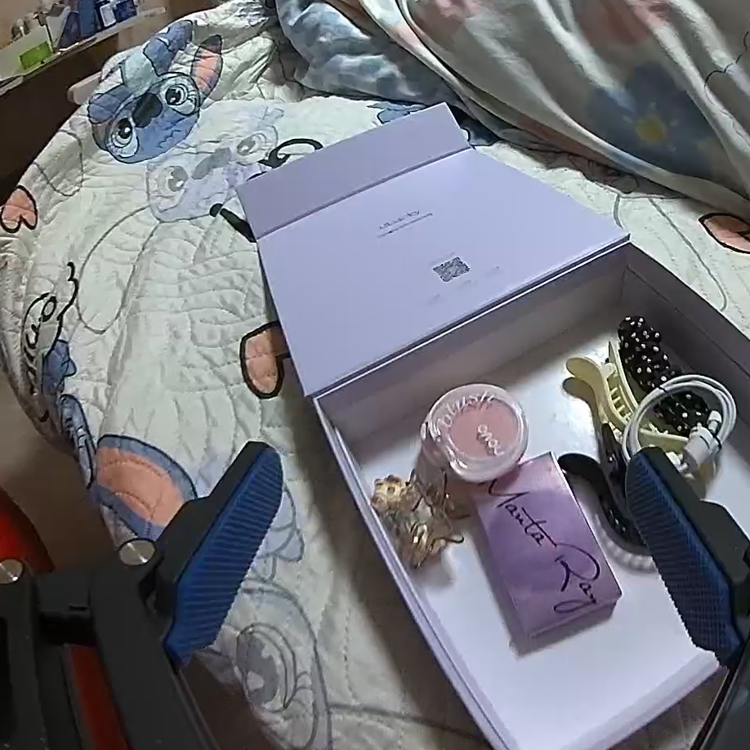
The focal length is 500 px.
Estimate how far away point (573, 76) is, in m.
0.44
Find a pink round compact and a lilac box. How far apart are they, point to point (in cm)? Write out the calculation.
Pink round compact: at (476, 432), depth ~ 26.1 cm
Lilac box: at (359, 226), depth ~ 39.3 cm
Gap in the image plane ~ 15.8 cm
Depth gap = 39.3 - 26.1 = 13.2 cm
Distance = sqrt(gap in the image plane**2 + depth gap**2) = sqrt(15.8**2 + 13.2**2) = 20.6 cm
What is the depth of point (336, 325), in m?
0.30
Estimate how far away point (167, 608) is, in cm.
6.0
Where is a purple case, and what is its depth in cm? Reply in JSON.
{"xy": [544, 554], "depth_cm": 22.3}
